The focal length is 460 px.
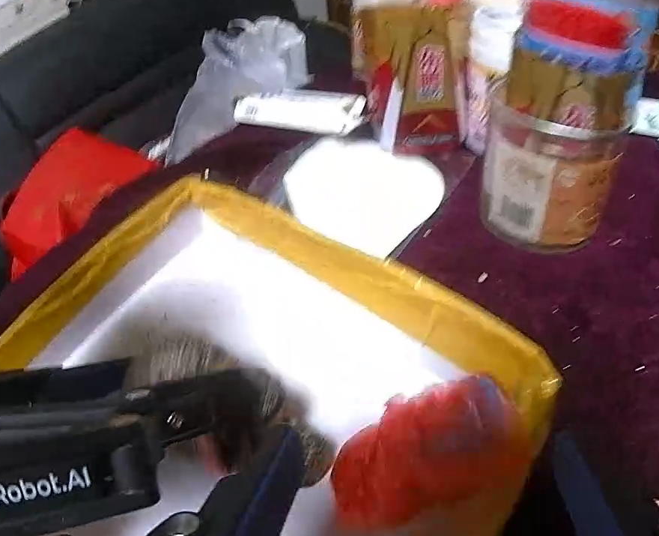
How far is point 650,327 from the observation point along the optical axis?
0.20m

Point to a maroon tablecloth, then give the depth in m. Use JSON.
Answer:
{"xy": [657, 283], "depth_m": 0.214}

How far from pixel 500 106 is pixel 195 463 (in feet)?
0.74

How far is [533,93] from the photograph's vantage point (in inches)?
7.78

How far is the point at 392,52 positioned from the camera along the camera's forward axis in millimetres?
283

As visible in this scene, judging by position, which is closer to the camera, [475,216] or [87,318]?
[87,318]

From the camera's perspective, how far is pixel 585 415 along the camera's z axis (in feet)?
0.56

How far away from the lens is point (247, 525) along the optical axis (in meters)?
0.08

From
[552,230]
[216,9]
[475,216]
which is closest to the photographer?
[552,230]

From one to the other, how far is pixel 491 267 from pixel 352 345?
95 mm

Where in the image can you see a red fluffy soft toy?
(423, 450)

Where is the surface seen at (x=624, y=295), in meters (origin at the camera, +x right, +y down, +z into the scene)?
(0.159, 0.013, 0.213)

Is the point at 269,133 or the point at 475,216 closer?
the point at 475,216

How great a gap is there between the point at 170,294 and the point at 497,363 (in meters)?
0.17

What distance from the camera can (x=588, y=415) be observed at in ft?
0.56

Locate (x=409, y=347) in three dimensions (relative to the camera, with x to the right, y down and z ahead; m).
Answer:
(0.035, 0.035, 0.199)

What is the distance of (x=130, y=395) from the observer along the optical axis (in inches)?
4.63

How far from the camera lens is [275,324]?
0.716 feet
